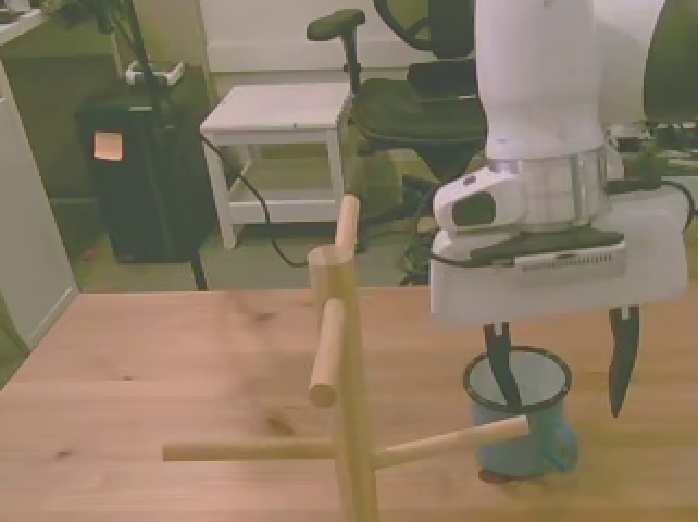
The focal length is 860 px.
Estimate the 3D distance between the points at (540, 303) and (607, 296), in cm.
5.2
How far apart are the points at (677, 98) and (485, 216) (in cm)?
16.9
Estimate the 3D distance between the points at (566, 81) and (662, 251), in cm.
14.9
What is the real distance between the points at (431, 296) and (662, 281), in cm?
17.6
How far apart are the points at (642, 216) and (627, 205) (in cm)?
1.4
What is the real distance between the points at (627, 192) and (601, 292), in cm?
7.7
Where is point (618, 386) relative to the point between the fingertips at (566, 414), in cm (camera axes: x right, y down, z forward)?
3.9, -2.4, -1.9
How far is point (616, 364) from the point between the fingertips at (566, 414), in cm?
6.1
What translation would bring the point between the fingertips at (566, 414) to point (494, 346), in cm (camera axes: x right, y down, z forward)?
-6.1, -5.6, -3.4
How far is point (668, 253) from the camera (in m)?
0.65
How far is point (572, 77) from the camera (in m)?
0.58
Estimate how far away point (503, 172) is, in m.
0.61
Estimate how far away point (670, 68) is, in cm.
62.1
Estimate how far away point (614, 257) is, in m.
0.65
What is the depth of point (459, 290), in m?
0.65
